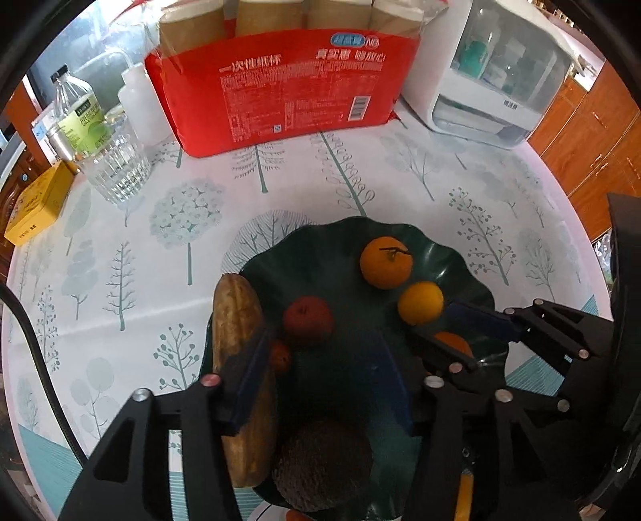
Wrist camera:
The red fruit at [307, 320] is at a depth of 16.0 cm.
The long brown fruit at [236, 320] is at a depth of 13.0 cm.
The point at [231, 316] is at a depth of 13.1 cm.
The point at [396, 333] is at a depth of 18.2 cm.
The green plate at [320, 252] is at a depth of 19.2 cm.
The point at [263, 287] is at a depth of 17.5 cm.
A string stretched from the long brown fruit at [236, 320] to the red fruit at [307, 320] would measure 4.8 cm.
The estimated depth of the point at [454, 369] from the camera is 10.2 cm.
